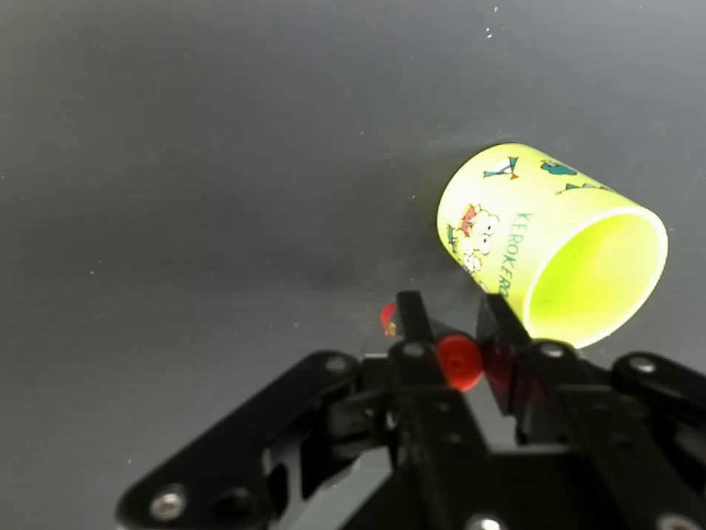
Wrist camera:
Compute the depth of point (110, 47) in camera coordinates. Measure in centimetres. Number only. 23.5
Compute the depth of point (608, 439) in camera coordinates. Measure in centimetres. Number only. 8.9
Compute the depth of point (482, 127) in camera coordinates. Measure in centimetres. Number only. 31.8
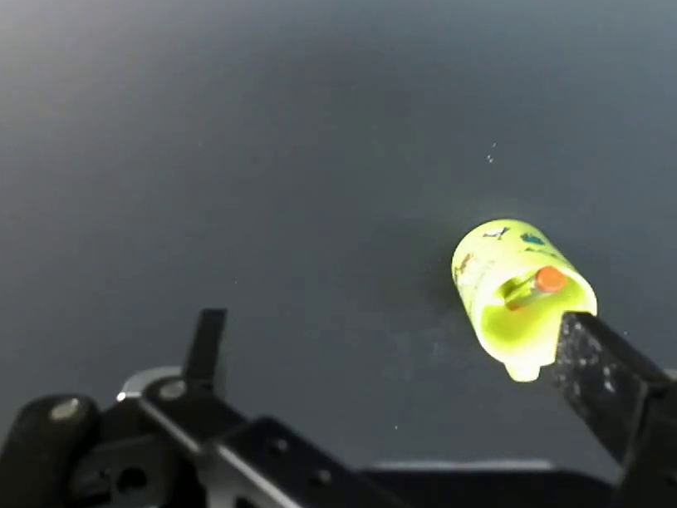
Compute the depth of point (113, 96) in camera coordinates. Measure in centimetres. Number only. 48.1
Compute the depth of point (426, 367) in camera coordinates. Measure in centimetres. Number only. 60.1
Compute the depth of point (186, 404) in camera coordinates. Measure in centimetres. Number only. 10.8
